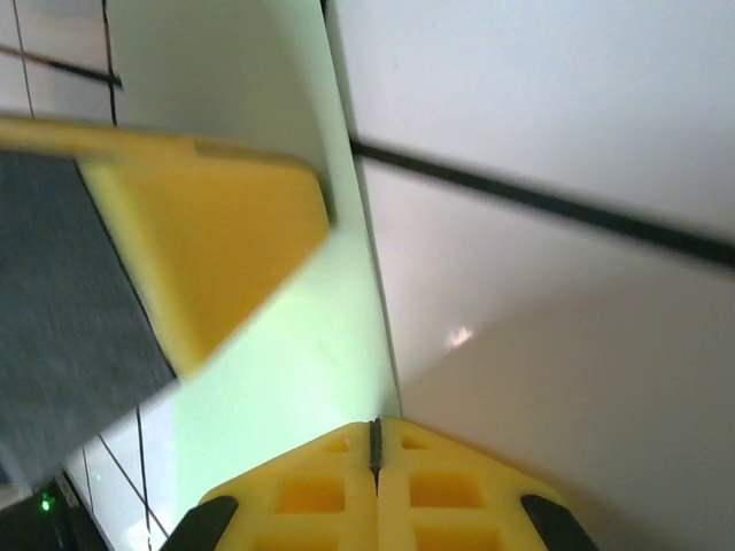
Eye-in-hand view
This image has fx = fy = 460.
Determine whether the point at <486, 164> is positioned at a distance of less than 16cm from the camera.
Yes.
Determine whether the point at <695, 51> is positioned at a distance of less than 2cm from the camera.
No.
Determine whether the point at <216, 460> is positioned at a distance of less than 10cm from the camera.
No.
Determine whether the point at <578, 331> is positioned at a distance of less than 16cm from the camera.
Yes.
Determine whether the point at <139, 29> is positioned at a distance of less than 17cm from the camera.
Yes.
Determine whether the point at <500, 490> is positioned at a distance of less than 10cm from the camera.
Yes.
